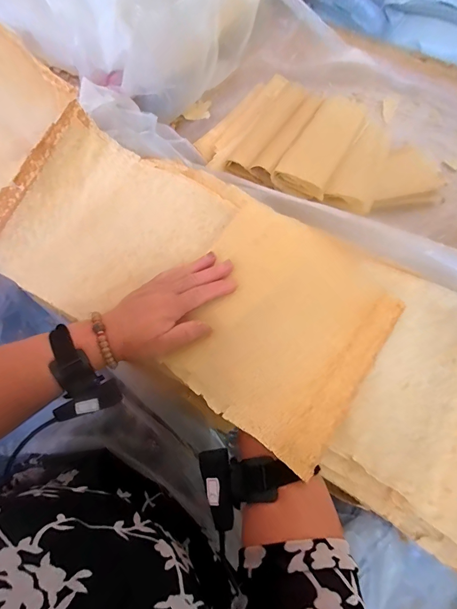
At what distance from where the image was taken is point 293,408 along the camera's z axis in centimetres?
32.9

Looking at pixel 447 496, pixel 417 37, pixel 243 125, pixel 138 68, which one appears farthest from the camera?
pixel 417 37

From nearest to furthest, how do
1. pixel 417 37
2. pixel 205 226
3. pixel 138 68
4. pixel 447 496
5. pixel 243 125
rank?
pixel 447 496 → pixel 205 226 → pixel 138 68 → pixel 243 125 → pixel 417 37

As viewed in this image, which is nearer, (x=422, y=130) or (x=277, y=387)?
(x=277, y=387)

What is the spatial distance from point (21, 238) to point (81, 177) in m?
0.132

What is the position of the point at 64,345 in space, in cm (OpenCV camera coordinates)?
(-17.8, 4.5, 36.0)

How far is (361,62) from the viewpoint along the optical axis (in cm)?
78.2

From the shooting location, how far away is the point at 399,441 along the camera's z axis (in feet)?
1.260

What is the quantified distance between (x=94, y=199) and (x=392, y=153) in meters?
0.590

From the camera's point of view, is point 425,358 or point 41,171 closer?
point 425,358

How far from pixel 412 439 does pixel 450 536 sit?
0.118m

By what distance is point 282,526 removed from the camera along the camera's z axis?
0.907 ft

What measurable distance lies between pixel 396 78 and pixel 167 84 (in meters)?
0.544

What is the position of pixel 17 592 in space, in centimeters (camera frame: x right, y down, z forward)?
(-12.6, 17.3, 19.8)

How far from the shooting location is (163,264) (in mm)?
463

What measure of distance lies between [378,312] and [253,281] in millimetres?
161

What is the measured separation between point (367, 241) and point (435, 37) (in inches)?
51.28

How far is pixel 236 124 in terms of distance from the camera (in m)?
0.722

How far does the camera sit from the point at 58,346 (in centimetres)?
36.1

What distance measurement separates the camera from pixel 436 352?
1.345 feet

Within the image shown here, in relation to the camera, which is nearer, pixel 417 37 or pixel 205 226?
pixel 205 226

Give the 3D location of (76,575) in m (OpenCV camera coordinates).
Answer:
(-0.103, 0.183, 0.223)

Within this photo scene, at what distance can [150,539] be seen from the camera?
29.8cm
